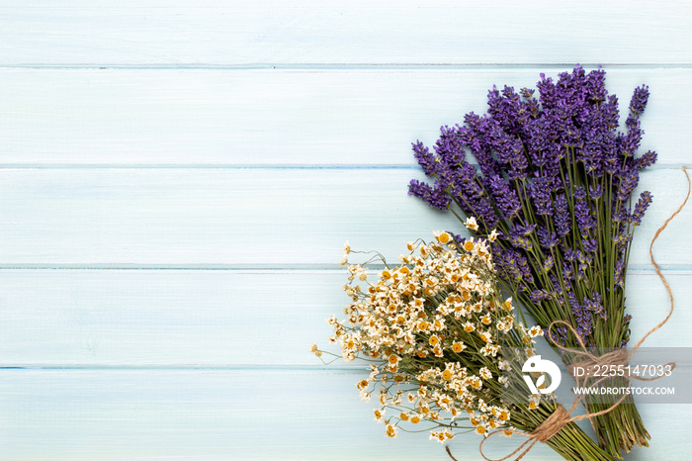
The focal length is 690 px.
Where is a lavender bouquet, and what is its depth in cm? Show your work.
Position in the image: (555, 209)
Endpoints: (510, 87), (629, 449)
Apparent span = √((629 − 510)² + (449 − 87)²) = 381 px
Actual span ≈ 33.0 cm
Depth = focal length × actual span / apparent span = 690 × 33.0 / 381 = 59.8 cm
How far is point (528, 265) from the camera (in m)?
0.589
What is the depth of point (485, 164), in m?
0.607
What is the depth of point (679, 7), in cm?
63.4
